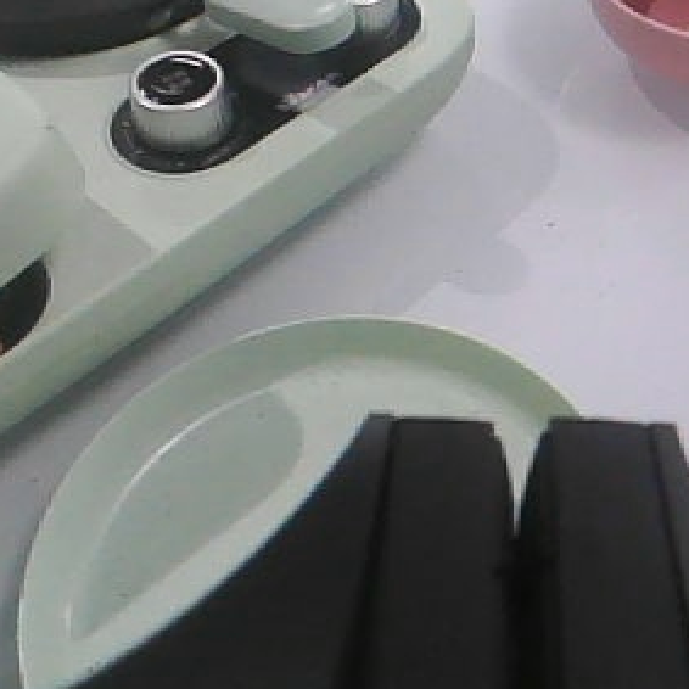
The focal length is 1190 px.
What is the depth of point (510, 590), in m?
0.089
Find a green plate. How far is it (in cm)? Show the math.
Position in the image: (220, 446)
Endpoints: (26, 571), (508, 355)
Size in pixels = √((508 - 26)² + (571 - 355)²) = 528 px
True size ≈ 16.3 cm
Depth = focal length · true size / size in pixels = 1190 · 16.3 / 528 = 36.7 cm
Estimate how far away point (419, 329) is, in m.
0.418
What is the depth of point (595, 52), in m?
0.562
